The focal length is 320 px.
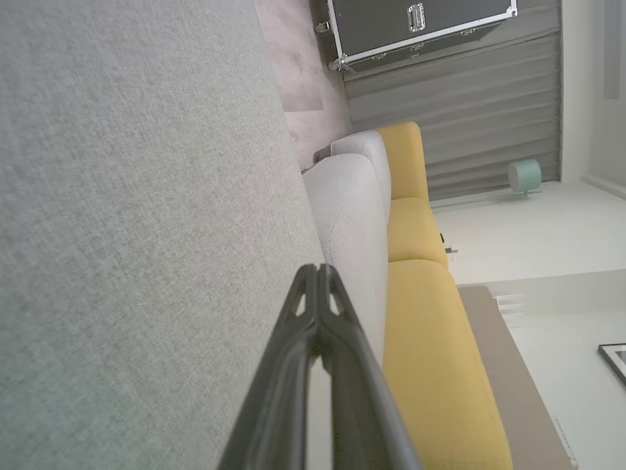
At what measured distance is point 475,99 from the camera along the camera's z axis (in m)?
3.13

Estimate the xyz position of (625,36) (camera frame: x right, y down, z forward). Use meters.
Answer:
(2.449, -1.563, 2.383)

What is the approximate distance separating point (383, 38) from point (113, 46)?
244.7 centimetres

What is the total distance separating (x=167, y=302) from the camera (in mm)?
152

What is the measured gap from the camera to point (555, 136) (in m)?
3.10

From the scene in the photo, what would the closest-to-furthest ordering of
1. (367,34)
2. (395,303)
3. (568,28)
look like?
1. (395,303)
2. (367,34)
3. (568,28)

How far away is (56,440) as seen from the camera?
0.329 feet

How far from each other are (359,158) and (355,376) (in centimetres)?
143.4

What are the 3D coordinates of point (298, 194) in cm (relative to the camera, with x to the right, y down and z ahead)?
(-1.6, -4.6, 36.6)

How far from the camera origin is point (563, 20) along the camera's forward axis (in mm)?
2718

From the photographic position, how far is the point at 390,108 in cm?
332.4

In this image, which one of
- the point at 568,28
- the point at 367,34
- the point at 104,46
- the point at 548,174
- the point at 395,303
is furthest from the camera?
the point at 548,174

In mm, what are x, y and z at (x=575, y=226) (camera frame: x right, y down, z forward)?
(1897, -65, 2242)

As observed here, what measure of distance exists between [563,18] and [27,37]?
391.3 cm

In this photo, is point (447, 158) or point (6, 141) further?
point (447, 158)

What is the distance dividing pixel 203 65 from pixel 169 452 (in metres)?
0.23

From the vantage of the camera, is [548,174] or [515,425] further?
[548,174]

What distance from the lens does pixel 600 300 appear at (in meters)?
1.75

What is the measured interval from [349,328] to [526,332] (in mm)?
2161

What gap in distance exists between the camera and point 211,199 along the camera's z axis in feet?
0.64

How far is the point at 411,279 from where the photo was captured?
1.51 metres

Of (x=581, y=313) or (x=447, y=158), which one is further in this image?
(x=447, y=158)

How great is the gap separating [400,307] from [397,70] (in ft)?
8.98
